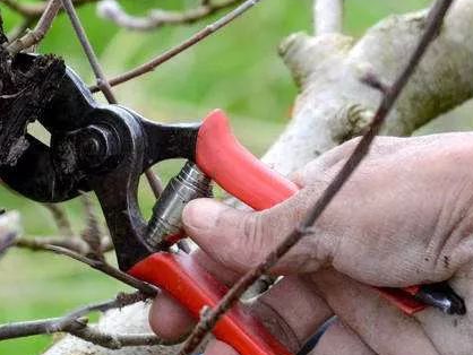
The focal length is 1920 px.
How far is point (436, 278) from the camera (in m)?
0.784
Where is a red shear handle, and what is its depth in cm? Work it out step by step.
Location: (258, 183)
Edge pixels: (198, 132), (418, 311)
Apparent size = √((418 - 198)² + (311 - 132)²) = 284 px
Real size ≈ 11.6 cm
Depth = focal length · real size / apparent size = 1920 · 11.6 / 284 = 78.4 cm
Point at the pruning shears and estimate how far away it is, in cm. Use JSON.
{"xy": [151, 251], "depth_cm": 78.5}
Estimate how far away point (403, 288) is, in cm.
78.4
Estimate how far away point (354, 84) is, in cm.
91.3
